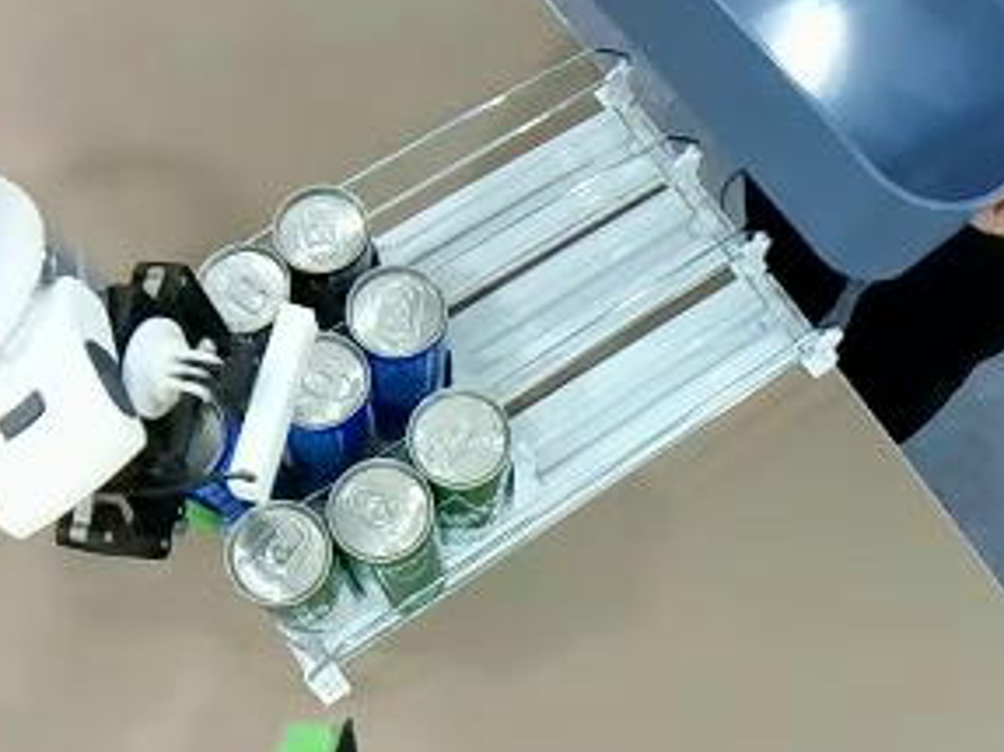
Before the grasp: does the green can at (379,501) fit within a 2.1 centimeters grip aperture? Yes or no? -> No.
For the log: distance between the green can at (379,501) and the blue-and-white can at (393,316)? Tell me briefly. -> Just about 9.7 centimeters.
